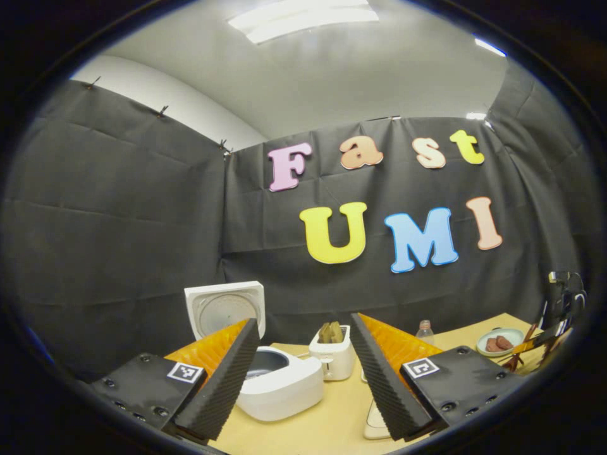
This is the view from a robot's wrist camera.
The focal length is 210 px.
Distance from camera to the point at 274,162: does it exceed 90 cm? (Y/N)
Y.
Distance from camera to the point at 148,129: does it exceed 56 cm? (Y/N)
Y.
Distance from camera to the point at 241,208: does it exceed 300 cm? (Y/N)
N.
Distance from camera to the point at 414,175: does it exceed 200 cm? (Y/N)
N.
Distance from camera to the point at 238,303: does it exceed 36 cm? (Y/N)
Y.
Distance from camera to the point at 198,96: does it exceed 420 cm? (Y/N)
N.
Please report the distance between the lens and the point at 210,273. Reply in plain English.
Approximately 108.3 cm.
